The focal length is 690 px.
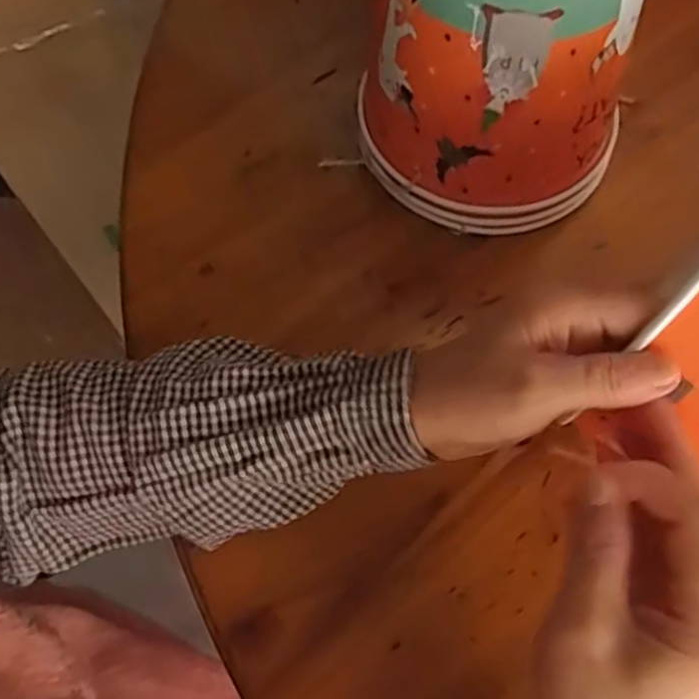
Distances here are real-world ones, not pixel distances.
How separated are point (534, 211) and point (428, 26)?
0.130 meters

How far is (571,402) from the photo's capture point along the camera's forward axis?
0.248 m

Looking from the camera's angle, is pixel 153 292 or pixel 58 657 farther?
pixel 153 292

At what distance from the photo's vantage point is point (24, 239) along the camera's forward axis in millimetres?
1406

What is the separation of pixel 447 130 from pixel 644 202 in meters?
0.157

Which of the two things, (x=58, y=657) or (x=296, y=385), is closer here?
(x=296, y=385)

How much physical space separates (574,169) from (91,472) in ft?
1.016

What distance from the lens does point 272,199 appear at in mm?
454

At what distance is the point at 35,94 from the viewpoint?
2.557ft

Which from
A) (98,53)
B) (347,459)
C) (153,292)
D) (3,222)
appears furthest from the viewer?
(3,222)

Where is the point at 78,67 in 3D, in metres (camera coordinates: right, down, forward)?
(-0.276, -0.289, 0.788)

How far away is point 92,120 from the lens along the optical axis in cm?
83.5

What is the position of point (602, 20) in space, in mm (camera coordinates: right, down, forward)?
(120, -151, 327)

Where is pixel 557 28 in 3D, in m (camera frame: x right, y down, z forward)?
(0.097, -0.145, 0.322)

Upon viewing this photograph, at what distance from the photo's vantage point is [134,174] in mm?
466

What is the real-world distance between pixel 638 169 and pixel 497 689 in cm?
34.0

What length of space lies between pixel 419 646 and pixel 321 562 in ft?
0.214

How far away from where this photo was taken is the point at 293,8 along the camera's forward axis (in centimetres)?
53.0

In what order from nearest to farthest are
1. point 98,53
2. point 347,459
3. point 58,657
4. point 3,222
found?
point 347,459 < point 58,657 < point 98,53 < point 3,222

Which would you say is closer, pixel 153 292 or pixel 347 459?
pixel 347 459

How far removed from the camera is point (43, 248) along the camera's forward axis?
1.400 meters

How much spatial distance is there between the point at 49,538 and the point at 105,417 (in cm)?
6.8

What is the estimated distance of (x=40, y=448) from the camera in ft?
1.059
